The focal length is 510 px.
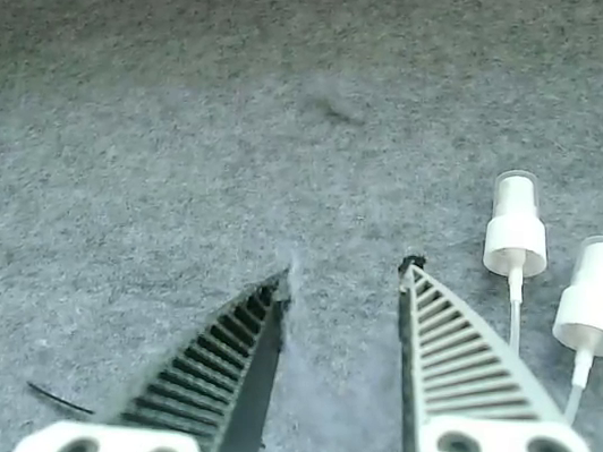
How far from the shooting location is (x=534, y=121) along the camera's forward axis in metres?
0.24

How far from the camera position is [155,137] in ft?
0.94

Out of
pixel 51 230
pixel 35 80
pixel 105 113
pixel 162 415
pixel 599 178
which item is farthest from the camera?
pixel 35 80

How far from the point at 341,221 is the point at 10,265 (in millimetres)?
167

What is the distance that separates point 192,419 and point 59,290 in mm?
184

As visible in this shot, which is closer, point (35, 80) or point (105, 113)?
point (105, 113)

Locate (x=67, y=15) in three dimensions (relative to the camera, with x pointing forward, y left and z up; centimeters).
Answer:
(36.7, 16.9, 15.2)

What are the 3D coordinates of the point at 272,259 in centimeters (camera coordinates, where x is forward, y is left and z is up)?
(23.2, 1.3, -1.5)

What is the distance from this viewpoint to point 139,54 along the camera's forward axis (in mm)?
329

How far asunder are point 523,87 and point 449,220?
87 millimetres

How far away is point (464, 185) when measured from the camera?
23.4cm

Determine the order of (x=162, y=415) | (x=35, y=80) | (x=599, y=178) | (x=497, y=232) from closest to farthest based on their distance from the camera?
(x=162, y=415) → (x=497, y=232) → (x=599, y=178) → (x=35, y=80)

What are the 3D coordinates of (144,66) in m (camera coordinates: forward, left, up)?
(0.322, 0.099, 0.101)

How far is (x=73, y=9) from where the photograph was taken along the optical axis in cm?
37.0

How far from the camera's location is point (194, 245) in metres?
0.24

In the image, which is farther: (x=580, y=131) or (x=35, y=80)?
(x=35, y=80)

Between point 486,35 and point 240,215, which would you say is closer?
point 240,215

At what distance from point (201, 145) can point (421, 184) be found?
0.393ft

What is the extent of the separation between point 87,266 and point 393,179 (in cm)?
15.3

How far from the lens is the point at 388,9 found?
307mm

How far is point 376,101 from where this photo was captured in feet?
0.89

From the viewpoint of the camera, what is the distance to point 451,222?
225 millimetres
